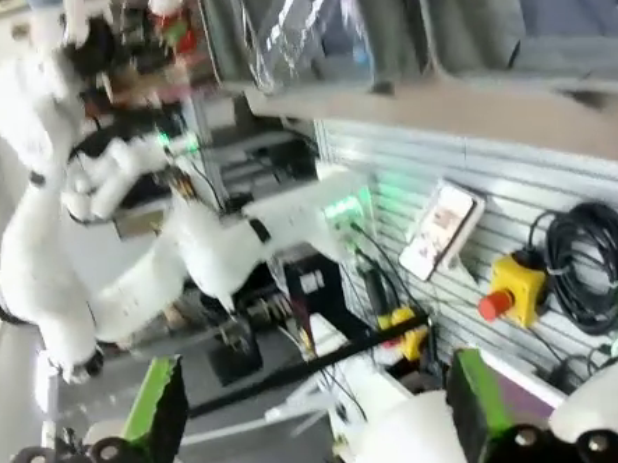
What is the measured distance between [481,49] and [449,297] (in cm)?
56.3

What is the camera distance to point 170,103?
261.1 cm

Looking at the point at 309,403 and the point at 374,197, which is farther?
the point at 309,403

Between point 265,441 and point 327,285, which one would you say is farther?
point 265,441

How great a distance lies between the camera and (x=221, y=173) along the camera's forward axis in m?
2.505

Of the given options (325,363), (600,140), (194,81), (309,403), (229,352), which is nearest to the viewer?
(600,140)

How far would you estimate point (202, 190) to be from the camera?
2.507 metres

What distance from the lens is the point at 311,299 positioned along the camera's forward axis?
2.370 metres

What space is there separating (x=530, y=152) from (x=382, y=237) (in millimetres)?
468

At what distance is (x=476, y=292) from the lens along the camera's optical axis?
802mm

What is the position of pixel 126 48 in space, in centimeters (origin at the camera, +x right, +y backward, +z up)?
(-25.5, -63.3, 25.4)

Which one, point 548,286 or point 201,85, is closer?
point 548,286

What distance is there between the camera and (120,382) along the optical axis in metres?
4.311

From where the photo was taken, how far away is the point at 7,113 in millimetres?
624

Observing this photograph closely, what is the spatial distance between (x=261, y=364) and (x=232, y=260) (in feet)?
9.618

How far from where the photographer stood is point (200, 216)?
0.974 m

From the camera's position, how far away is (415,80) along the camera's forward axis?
56.6 cm

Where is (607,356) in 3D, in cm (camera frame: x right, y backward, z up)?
(38.5, -55.4, -16.4)

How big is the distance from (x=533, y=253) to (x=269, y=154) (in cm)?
214.5

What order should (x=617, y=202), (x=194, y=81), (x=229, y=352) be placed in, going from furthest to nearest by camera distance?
(x=229, y=352) → (x=194, y=81) → (x=617, y=202)

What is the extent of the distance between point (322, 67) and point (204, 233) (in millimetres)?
406

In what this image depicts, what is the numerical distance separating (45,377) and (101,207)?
10.201 feet

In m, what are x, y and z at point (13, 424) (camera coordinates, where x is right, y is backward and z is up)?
(-2.231, -3.129, -1.475)
